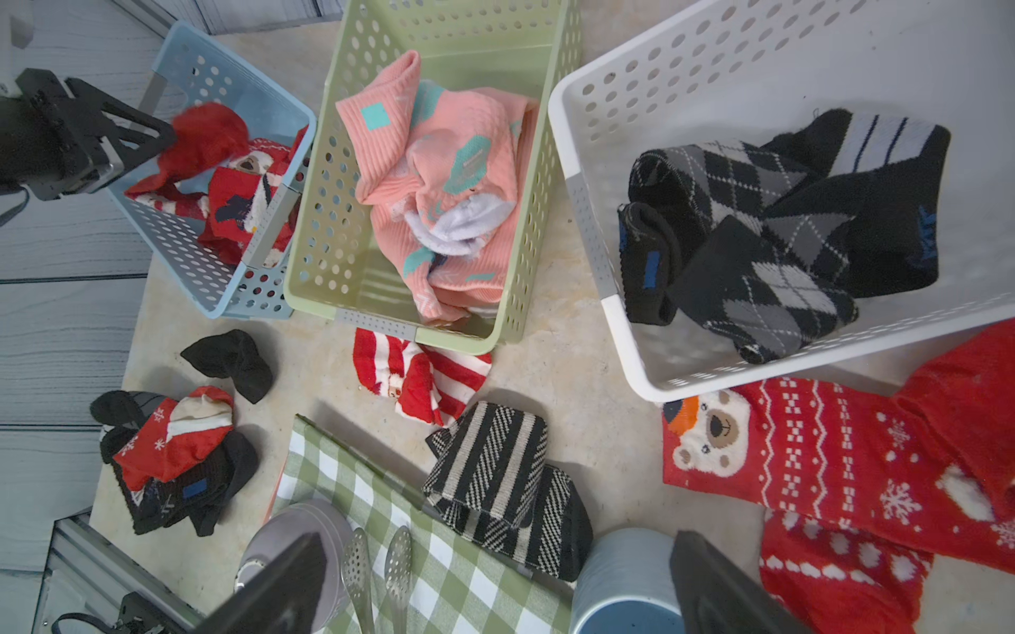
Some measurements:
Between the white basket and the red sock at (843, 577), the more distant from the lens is the white basket.
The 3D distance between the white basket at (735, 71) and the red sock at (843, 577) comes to 32.8 cm.
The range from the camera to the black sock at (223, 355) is 42.2 cm.
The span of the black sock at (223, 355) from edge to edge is 9.7 cm.
